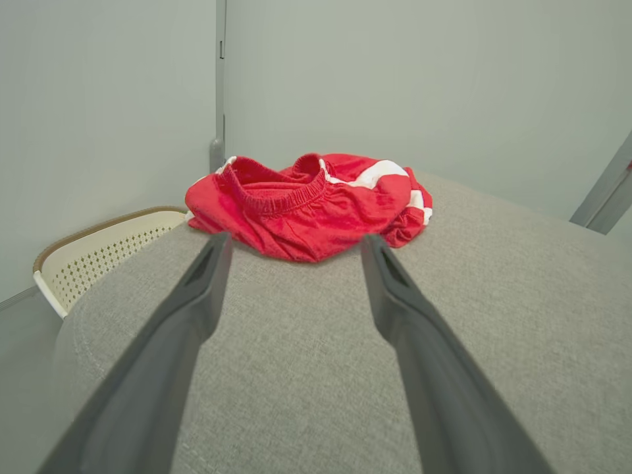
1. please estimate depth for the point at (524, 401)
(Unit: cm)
Roughly 22.3 centimeters from the viewpoint.
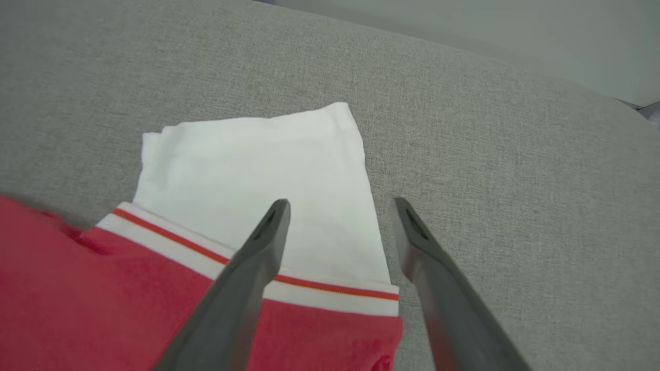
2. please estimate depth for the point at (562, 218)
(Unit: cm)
Roughly 19.4 centimeters from the viewpoint.
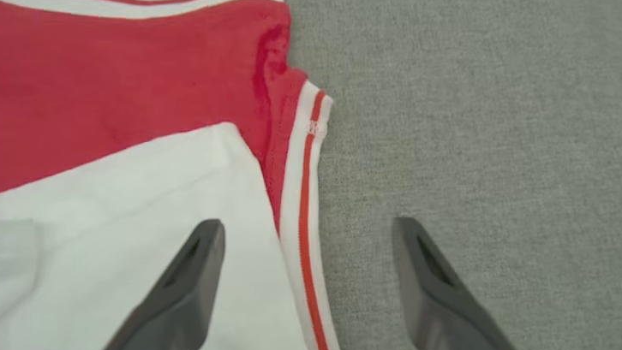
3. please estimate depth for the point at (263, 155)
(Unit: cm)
Roughly 17.3 centimeters from the viewpoint.
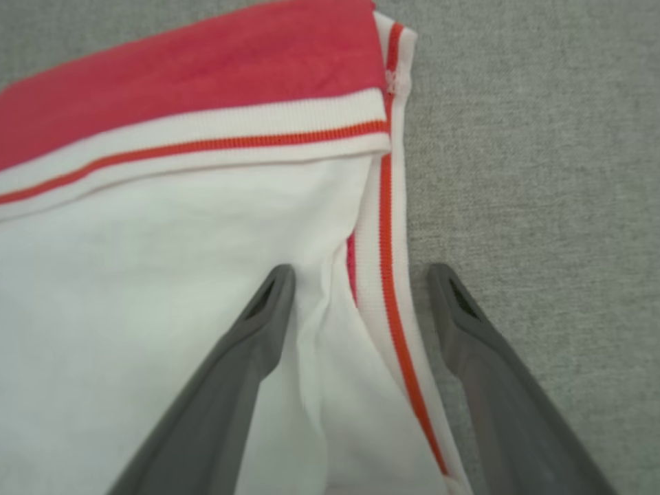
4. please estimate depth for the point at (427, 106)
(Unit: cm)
Roughly 10.6 centimeters from the viewpoint.
